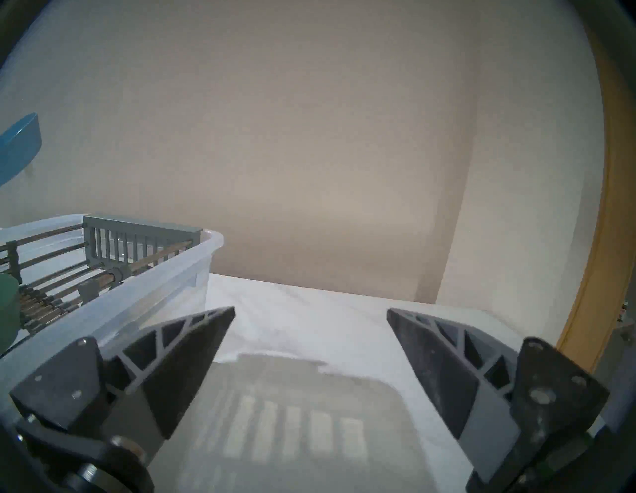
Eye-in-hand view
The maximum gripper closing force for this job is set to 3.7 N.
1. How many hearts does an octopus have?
Three hearts
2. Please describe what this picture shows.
Two dark gripper fingers extend over a white, marble-patterned surface, with a translucent plastic bin holding a rack on the left and a plain beige wall behind.
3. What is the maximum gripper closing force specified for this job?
3.7 N
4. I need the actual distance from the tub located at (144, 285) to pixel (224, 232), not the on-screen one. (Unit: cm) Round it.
Somewhere around 85 centimetres.
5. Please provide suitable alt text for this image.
An open robotic gripper is positioned above a pale surface beside a translucent plastic bin.
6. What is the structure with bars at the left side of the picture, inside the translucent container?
It appears to be a grey and brown slatted rack, resembling a dish rack.
